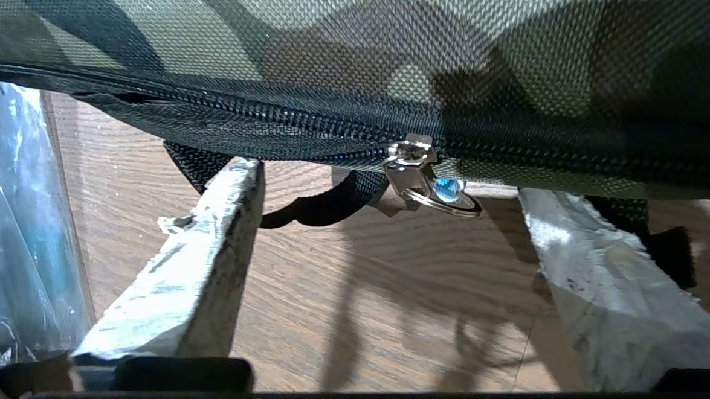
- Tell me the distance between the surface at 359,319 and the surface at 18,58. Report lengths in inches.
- about 10.0 inches
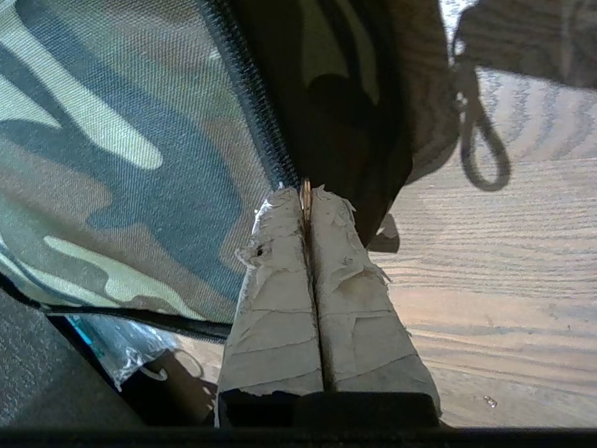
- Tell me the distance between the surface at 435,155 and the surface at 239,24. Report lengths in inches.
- about 8.3 inches
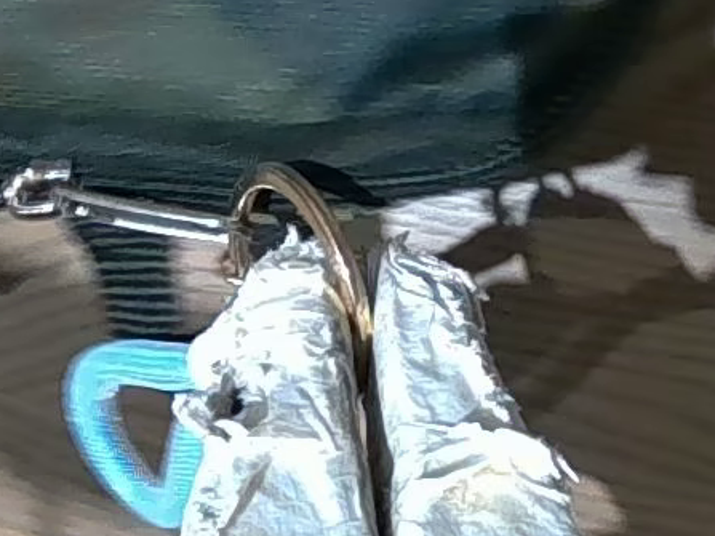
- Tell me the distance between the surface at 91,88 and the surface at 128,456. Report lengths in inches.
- about 8.9 inches
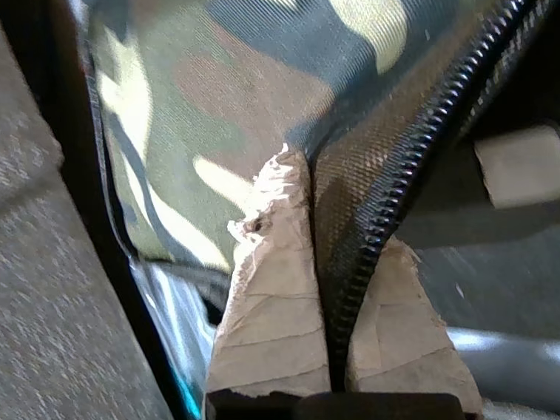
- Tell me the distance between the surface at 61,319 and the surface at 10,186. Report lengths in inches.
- about 7.0 inches
